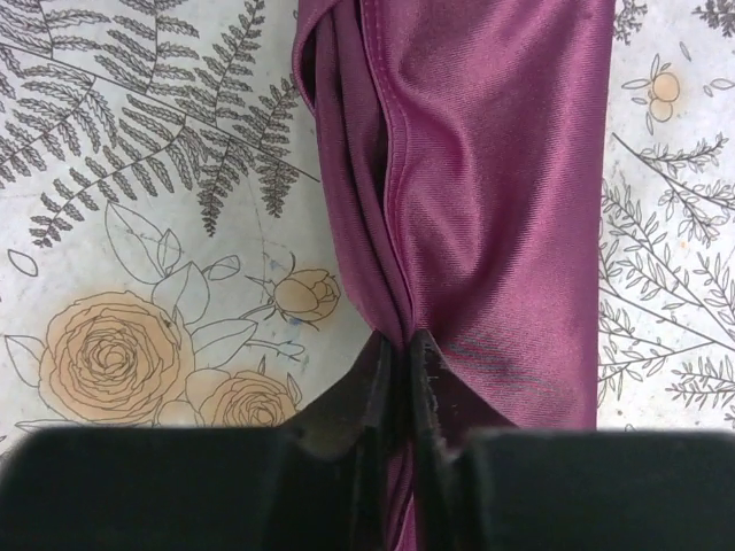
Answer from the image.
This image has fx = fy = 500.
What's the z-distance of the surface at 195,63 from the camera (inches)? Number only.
5.6
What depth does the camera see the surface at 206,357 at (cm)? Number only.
14.8
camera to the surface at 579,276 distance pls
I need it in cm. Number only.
15.4
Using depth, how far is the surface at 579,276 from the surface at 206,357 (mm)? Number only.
117
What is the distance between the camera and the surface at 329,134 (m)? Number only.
0.141
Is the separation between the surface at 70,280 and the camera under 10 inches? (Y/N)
Y.
